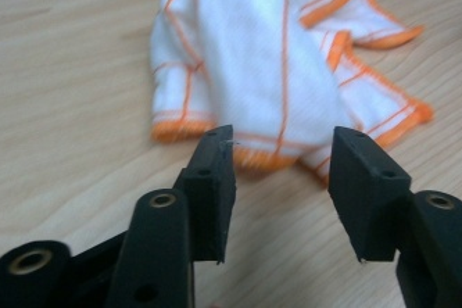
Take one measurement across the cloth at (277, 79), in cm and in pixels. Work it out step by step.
Actual span: about 13.7 cm
Opposite edges: (156, 79), (385, 79)
Span in pixels = 385 - 156 = 229 px
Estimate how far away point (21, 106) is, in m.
0.161
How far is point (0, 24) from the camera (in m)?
0.199
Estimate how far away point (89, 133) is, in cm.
15.3
